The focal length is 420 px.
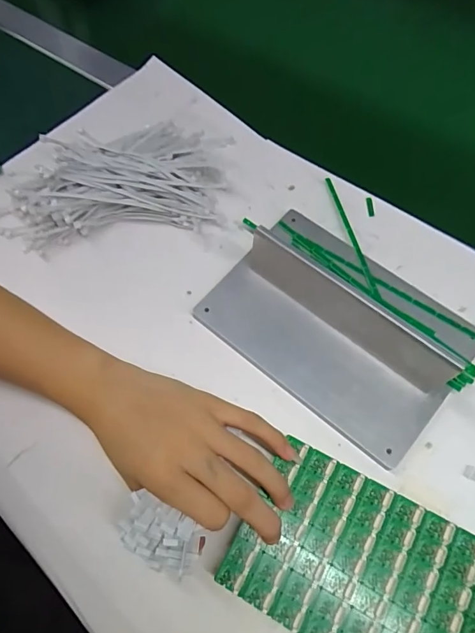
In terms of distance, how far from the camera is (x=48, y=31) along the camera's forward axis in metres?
0.505

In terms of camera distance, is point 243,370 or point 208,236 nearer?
point 243,370

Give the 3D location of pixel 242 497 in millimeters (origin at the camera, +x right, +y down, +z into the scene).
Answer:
(2, 114, 250)

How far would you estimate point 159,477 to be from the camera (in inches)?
9.74

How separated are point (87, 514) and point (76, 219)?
251mm

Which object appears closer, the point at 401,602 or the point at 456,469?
the point at 401,602

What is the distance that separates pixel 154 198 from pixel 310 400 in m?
0.229

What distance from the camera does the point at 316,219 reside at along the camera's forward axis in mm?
401

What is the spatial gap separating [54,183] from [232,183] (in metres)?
0.164

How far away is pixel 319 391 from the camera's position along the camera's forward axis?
0.331 metres

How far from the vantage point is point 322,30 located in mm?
778

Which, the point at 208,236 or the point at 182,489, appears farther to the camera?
the point at 208,236

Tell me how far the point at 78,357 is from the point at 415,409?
0.256 m

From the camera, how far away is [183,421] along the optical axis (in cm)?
26.4

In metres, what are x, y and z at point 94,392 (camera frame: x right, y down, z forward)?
(-0.103, 0.056, 0.285)

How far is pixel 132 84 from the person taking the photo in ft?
1.528

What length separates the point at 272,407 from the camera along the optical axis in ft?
1.098

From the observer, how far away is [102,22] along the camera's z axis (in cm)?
55.2

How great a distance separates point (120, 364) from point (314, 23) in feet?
2.412

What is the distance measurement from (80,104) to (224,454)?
0.417 m

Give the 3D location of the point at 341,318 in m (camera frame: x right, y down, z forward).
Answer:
(0.080, 0.004, 0.335)

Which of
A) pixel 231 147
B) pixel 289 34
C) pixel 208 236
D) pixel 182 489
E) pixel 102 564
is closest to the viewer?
pixel 182 489

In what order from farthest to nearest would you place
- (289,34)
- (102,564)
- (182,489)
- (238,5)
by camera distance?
1. (289,34)
2. (238,5)
3. (102,564)
4. (182,489)
